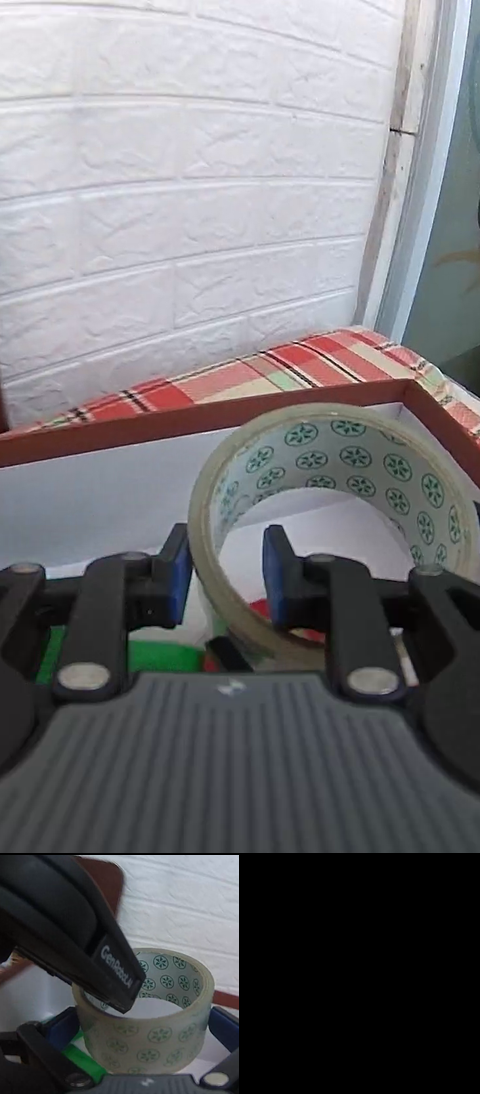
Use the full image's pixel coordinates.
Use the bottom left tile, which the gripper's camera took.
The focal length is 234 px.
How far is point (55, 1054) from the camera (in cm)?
6.7
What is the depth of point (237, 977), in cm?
50.3
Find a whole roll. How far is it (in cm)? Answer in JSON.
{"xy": [151, 1038], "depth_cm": 9.7}
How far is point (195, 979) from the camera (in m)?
0.137
